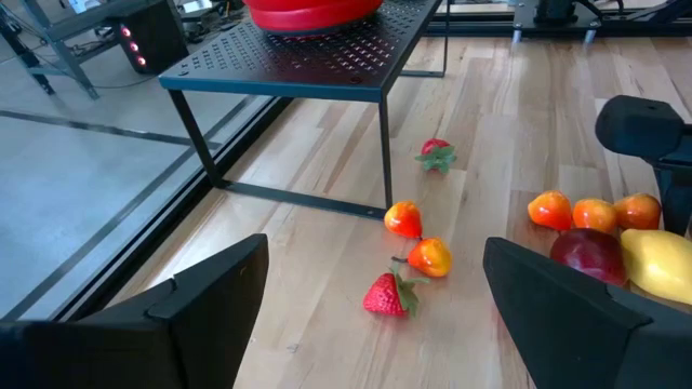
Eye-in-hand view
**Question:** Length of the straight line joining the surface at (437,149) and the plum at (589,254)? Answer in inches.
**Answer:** around 6.9 in

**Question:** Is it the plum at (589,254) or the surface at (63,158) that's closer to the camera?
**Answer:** the plum at (589,254)

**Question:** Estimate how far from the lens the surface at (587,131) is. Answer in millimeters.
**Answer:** around 399 mm

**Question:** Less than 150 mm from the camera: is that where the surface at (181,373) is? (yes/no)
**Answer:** yes

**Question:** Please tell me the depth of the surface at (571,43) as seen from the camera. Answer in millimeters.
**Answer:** around 565 mm

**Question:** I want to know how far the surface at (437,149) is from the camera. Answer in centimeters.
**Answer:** around 37.0 cm

